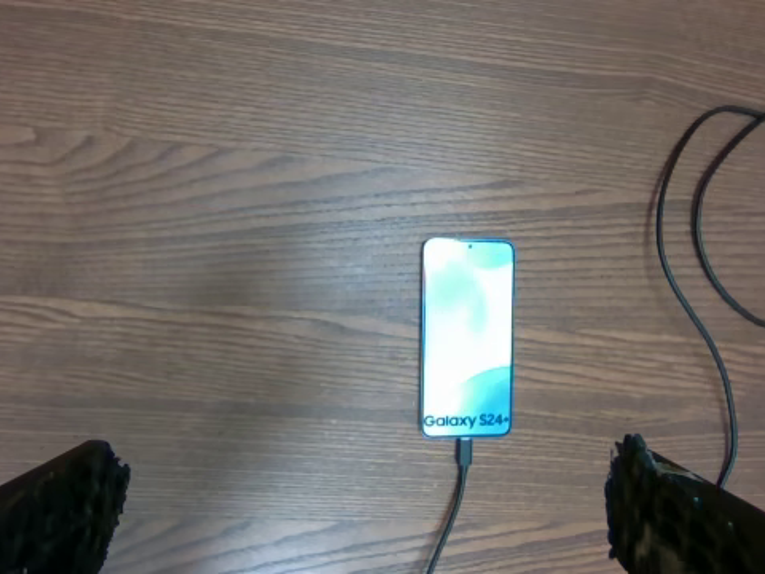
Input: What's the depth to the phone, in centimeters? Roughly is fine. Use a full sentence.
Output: The camera is separated from the phone by 41 cm.
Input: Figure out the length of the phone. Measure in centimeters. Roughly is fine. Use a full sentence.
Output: The length of the phone is about 16 cm.
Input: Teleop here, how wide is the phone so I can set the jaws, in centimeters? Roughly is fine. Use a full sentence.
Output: Side to side, the width of the phone is about 7 cm.
